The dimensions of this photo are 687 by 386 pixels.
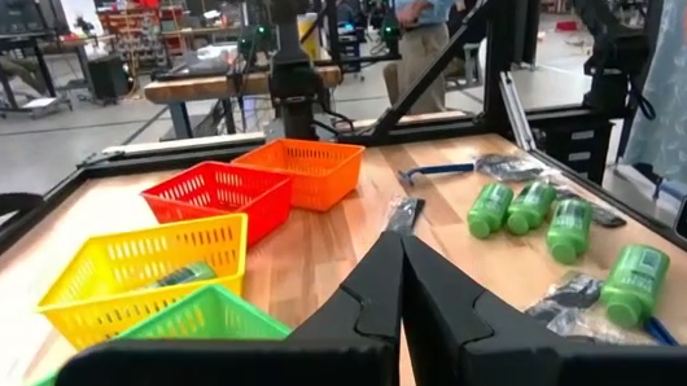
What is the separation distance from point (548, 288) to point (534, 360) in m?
0.419

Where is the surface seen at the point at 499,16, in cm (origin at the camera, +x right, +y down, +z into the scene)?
(28.9, -32.7, 75.7)

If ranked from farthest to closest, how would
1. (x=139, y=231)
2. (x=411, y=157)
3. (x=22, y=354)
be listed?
1. (x=411, y=157)
2. (x=139, y=231)
3. (x=22, y=354)

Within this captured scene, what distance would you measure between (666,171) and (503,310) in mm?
2820

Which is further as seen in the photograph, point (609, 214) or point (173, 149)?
point (173, 149)

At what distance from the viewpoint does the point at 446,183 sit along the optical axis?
65.4cm

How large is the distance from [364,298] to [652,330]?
375 mm

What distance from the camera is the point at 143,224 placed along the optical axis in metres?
0.627

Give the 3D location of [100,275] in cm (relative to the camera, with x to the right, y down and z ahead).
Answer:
(-26.1, 8.8, 46.1)

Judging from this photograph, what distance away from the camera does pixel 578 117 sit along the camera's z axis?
33.45 inches

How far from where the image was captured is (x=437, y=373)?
71 mm

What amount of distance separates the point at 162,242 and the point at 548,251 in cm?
43.1

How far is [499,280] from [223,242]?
11.88 inches

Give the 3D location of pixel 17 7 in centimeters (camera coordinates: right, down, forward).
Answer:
(-302.8, -173.1, 399.3)

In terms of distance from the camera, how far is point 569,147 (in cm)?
87.3

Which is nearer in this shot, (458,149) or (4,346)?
(4,346)

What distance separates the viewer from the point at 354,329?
61 millimetres

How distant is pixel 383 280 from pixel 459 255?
0.413 metres

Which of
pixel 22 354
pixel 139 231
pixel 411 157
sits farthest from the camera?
pixel 411 157

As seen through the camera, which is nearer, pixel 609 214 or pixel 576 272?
pixel 576 272

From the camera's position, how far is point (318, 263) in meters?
0.483

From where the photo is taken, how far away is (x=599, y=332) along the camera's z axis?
32.1cm

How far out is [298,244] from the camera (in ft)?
1.729
